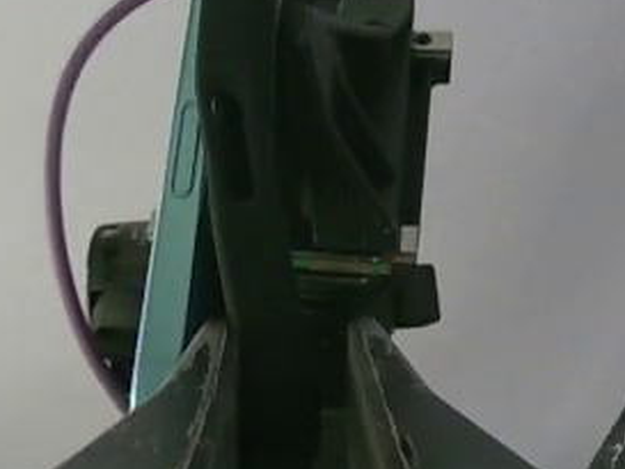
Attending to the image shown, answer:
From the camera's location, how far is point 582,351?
2.631ft

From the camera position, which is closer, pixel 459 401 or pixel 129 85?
pixel 129 85

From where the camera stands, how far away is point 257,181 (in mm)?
146

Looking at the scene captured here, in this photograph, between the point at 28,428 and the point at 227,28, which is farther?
the point at 28,428

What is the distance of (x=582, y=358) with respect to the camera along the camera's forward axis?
80.4 centimetres

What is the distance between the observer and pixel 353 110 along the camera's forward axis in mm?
235

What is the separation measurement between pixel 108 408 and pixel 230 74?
67.4 centimetres

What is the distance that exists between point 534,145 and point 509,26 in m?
0.101

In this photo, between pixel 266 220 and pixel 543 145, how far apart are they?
2.108 ft

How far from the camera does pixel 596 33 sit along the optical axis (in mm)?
730

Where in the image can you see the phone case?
[266, 69]

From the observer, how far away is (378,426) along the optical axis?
98 millimetres

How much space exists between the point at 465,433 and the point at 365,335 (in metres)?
0.040

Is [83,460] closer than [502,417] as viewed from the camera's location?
Yes

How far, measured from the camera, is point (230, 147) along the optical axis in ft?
0.479

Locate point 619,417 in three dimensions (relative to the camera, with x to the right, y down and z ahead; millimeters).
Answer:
(262, 156, 768)

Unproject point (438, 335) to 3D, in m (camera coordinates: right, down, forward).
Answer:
(0.110, 0.088, 0.788)

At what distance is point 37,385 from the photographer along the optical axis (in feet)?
2.526
